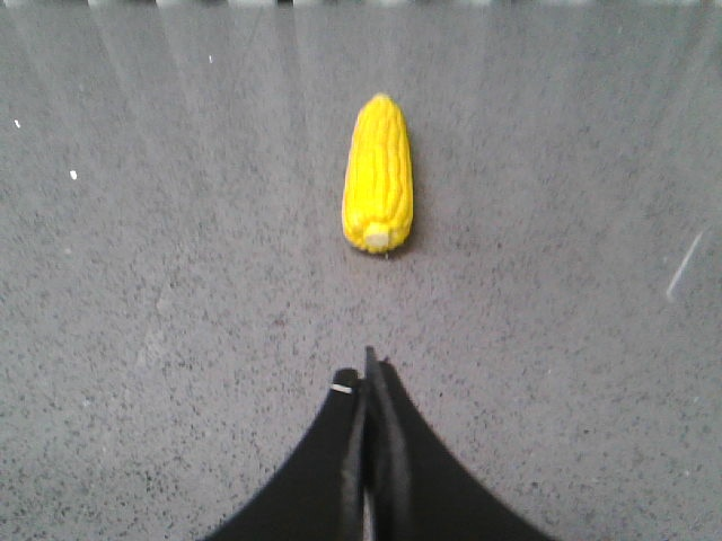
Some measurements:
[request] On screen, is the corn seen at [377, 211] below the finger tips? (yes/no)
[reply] No.
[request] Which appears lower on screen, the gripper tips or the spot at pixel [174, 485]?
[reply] In the picture, the spot at pixel [174, 485] appears lower than the gripper tips.
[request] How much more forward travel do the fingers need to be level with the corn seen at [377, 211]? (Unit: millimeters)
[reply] About 261 millimeters along the axis.
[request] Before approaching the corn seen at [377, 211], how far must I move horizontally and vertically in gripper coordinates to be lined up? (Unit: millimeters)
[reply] Move the gripper 8 millimeters to the right and 31 millimeters down.
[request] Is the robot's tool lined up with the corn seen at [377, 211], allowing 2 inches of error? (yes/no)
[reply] Yes.
